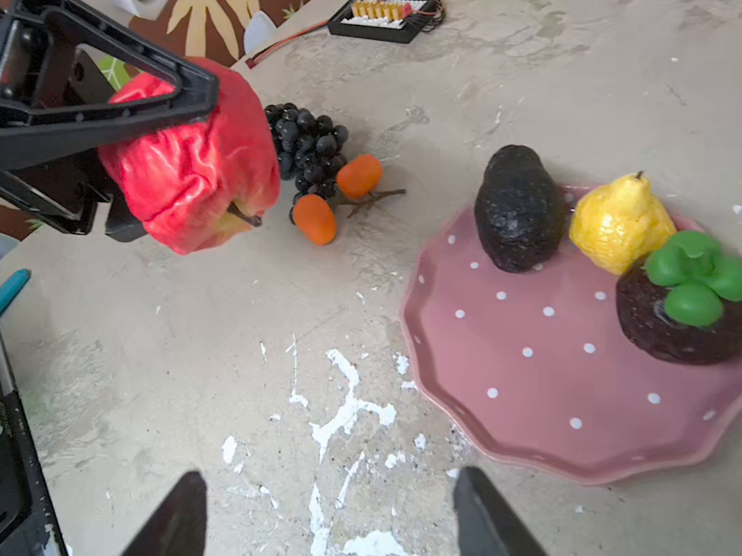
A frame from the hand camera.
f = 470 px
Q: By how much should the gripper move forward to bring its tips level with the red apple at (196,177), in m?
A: 0.103 m
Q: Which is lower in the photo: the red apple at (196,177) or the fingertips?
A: the fingertips
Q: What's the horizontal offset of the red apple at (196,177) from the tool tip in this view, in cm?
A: 4.6 cm to the left
